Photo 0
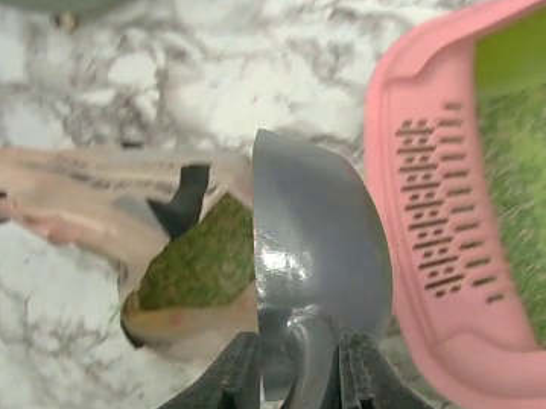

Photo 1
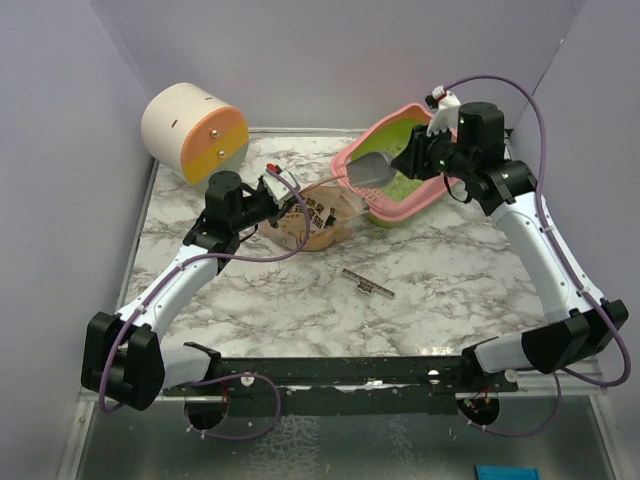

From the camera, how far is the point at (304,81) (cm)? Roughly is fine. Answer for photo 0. About 55cm from the camera.
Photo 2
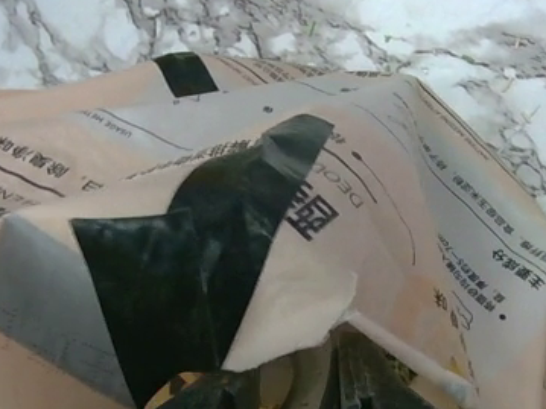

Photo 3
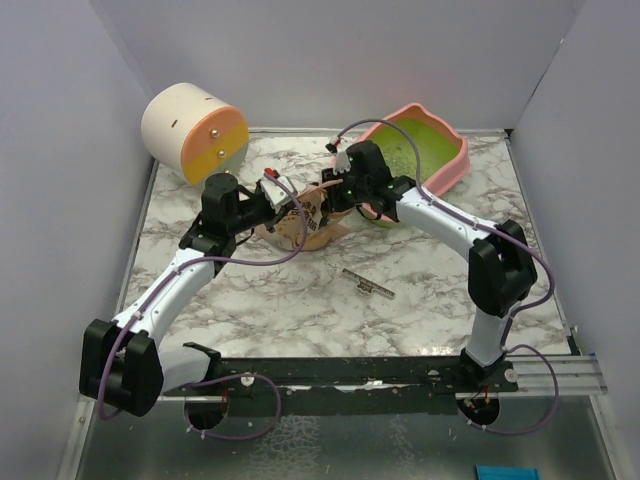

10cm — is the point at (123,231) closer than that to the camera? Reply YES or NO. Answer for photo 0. NO
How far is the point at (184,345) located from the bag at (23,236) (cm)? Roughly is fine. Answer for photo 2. About 4cm.
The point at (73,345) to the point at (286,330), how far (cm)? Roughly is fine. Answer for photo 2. Straight line: 4cm.
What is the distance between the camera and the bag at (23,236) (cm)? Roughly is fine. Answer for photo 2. It's about 13cm away.
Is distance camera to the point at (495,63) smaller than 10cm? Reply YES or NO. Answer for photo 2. NO
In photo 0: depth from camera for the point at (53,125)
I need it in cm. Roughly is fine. Somewhere near 63cm.
